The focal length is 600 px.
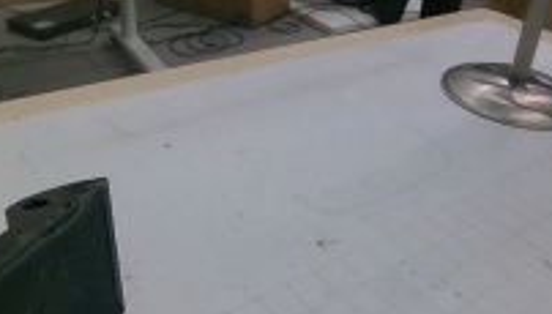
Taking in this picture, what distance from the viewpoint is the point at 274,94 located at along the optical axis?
0.550 metres

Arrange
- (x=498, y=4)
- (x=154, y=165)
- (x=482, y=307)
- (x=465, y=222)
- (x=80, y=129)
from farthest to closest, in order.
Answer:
(x=498, y=4)
(x=80, y=129)
(x=154, y=165)
(x=465, y=222)
(x=482, y=307)

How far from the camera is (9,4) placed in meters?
2.475

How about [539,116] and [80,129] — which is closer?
[80,129]

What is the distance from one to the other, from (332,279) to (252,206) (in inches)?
3.32

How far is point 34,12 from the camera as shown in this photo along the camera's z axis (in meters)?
2.376

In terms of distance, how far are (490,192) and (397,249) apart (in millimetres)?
109

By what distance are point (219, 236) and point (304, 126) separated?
0.156 meters

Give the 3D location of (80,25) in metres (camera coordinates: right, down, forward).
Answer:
(-0.713, -0.484, 2.300)

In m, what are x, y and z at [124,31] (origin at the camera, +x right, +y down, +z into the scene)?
(-0.518, -0.436, 2.144)

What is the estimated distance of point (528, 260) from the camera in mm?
365

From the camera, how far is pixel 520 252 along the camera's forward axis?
372 mm

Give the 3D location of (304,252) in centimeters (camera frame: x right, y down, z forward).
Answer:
(1.9, 5.9, 36.4)

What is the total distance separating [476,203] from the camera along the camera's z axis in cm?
41.5

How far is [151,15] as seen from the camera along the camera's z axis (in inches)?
99.04

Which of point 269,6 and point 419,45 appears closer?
point 419,45

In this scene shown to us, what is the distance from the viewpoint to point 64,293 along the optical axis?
0.234ft

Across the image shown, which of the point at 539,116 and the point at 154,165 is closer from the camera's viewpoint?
the point at 154,165

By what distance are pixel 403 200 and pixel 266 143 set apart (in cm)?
12.0

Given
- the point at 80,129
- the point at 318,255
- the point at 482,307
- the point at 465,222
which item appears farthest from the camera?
the point at 80,129

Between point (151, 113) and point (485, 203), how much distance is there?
278 mm

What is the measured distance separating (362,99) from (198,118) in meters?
0.153

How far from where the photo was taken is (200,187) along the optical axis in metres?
0.418
